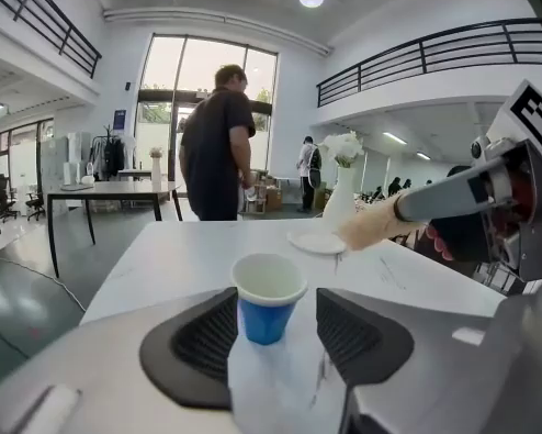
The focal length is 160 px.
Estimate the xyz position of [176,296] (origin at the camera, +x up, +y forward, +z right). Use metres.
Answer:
(-0.113, 0.206, -0.134)

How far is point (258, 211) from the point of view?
10.962ft

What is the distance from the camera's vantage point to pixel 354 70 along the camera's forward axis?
112.43 inches

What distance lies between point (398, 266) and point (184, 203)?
4.012 metres

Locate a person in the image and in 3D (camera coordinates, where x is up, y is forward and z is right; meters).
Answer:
[214, 145], at (0.335, 0.721, -0.268)

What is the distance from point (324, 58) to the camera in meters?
3.662

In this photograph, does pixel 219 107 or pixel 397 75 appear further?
pixel 397 75

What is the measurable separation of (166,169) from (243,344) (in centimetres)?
446.0

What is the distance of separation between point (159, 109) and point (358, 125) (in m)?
5.352

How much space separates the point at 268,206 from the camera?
3.634m

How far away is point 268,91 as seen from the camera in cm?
387.2

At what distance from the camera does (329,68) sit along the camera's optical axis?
3526 mm

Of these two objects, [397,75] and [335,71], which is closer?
[397,75]

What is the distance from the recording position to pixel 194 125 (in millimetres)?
746

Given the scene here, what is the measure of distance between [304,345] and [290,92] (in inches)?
198.15

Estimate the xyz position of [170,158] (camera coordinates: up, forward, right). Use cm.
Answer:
(139.4, 355.4, -245.0)

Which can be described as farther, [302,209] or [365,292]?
[302,209]

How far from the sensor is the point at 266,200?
3.552 m
